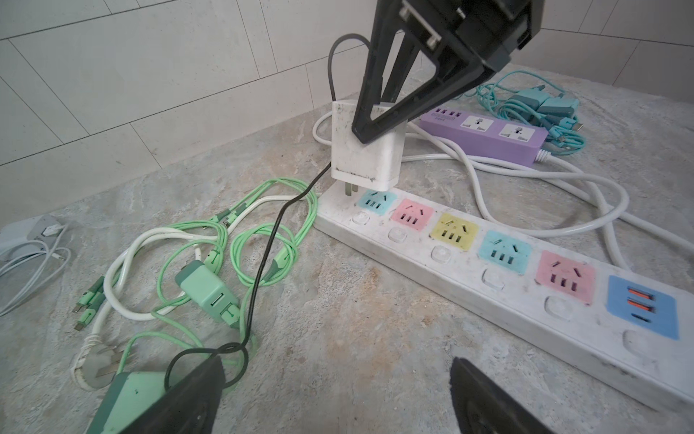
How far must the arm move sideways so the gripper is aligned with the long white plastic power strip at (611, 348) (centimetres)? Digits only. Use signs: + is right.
17.9
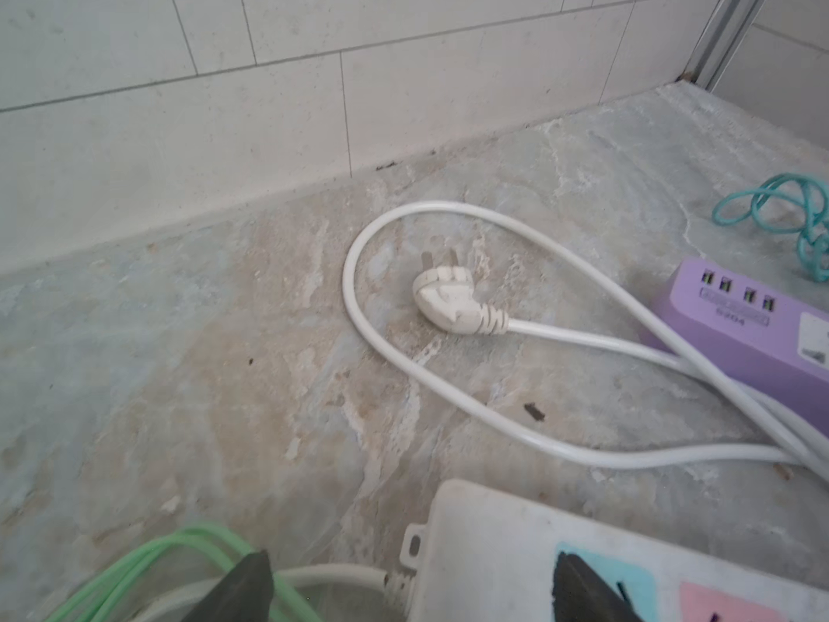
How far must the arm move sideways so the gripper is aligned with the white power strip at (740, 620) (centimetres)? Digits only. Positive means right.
10.8
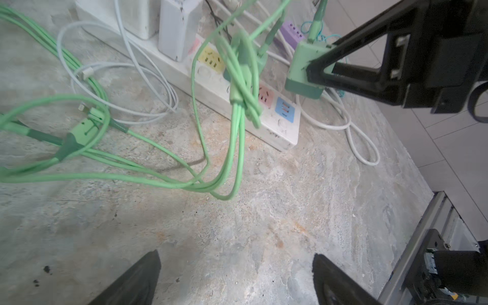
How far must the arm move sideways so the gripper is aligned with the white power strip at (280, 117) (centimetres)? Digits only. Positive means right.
7.0
